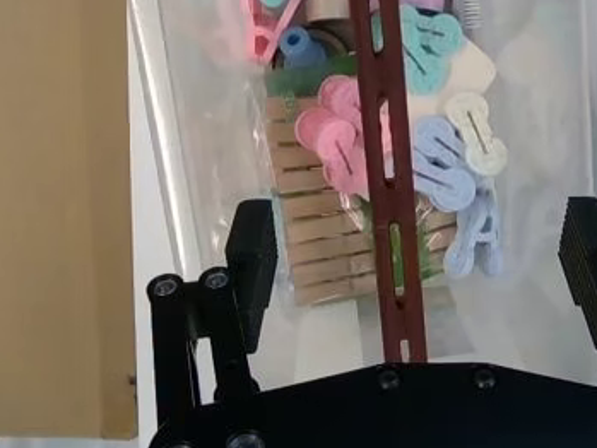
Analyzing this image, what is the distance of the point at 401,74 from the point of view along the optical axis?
0.842 feet

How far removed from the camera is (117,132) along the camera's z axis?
479 mm

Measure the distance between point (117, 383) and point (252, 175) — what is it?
211 mm

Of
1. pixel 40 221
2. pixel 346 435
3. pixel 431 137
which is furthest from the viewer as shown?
pixel 40 221

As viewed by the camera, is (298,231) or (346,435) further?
(298,231)

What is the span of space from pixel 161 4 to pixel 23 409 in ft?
1.262

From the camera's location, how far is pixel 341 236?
42.8 centimetres

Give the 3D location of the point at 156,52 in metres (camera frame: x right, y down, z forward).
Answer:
(-0.058, -0.071, 0.279)

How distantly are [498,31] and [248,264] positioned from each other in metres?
0.295

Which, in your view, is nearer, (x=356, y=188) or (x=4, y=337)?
(x=356, y=188)

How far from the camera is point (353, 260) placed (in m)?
0.432

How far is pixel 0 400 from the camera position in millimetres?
547

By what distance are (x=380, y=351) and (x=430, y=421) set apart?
1.046 feet

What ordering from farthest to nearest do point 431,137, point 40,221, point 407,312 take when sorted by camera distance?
point 40,221 → point 431,137 → point 407,312

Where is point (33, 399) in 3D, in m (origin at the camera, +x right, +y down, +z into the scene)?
(-0.198, 0.130, 0.545)

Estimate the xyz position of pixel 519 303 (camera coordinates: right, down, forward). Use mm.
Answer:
(142, 51, 428)

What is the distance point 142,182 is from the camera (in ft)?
1.584

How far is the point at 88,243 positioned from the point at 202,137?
14.0 cm

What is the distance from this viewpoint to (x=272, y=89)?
0.419m

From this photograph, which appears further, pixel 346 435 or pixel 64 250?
pixel 64 250

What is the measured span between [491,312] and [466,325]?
0.76 inches

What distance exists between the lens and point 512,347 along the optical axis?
0.418m

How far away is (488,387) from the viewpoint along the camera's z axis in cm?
12.1
